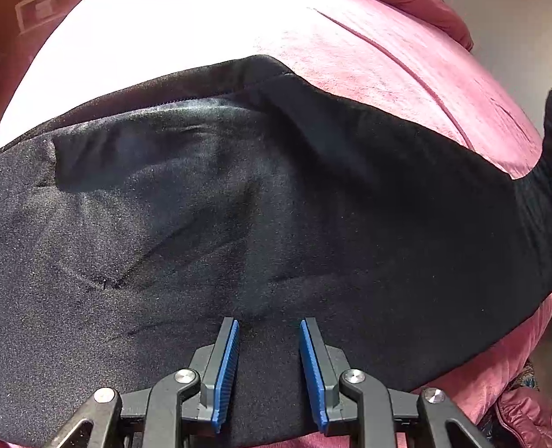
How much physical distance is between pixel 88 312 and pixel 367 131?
23.2cm

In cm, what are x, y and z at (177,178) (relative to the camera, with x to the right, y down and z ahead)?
(-6.5, -3.1, 16.8)

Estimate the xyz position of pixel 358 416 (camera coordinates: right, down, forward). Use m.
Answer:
(0.024, 0.053, 0.059)

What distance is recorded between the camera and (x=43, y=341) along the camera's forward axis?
107 mm

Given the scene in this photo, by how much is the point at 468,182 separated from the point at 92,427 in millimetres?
286

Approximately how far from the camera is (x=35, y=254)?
0.127m

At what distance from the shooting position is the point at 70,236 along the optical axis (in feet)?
0.466

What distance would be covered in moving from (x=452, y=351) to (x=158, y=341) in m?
0.184

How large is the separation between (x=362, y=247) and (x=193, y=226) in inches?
4.15

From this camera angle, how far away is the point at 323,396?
0.226ft

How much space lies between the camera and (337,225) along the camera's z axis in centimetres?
17.1

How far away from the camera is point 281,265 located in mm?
154

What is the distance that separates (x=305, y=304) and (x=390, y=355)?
0.062 m

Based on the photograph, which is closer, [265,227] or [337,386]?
[337,386]

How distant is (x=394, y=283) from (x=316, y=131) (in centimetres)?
12.4

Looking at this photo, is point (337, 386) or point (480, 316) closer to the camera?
point (337, 386)

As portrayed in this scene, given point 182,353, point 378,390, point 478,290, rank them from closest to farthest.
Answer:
point 378,390 < point 182,353 < point 478,290

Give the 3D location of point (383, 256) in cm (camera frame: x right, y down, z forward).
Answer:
(7.1, 2.0, 16.6)

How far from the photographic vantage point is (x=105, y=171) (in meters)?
0.165

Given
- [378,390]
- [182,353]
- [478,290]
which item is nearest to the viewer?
[378,390]

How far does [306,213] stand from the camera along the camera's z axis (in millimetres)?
171

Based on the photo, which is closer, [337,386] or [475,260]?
[337,386]

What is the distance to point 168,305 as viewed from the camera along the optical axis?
0.135 metres
